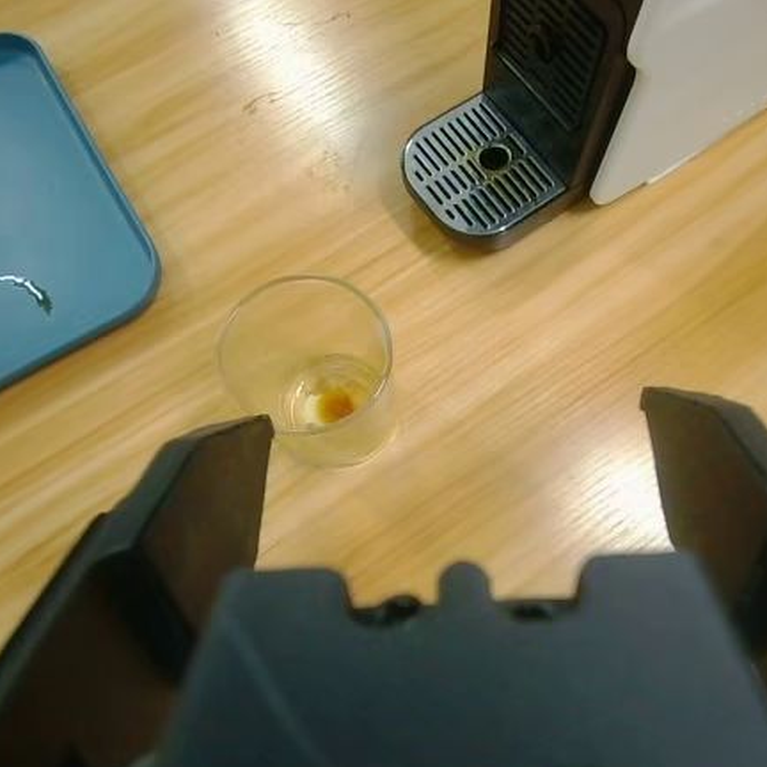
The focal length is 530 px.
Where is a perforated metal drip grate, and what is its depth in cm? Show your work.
Pixel: (471, 166)
Edges: (431, 123), (519, 221)
Size in the image = √((519 − 431)² + (221 − 123)²) = 132 px
True size ≈ 8.1 cm
Distance from the camera = focal length × true size / size in the image = 530 × 8.1 / 132 = 32.5 cm
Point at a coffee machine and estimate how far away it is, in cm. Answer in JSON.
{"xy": [606, 89], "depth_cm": 24.3}
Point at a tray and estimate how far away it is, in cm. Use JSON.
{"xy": [15, 253], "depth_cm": 30.7}
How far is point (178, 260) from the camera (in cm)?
31.3
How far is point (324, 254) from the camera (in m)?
0.319
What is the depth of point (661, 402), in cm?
11.4
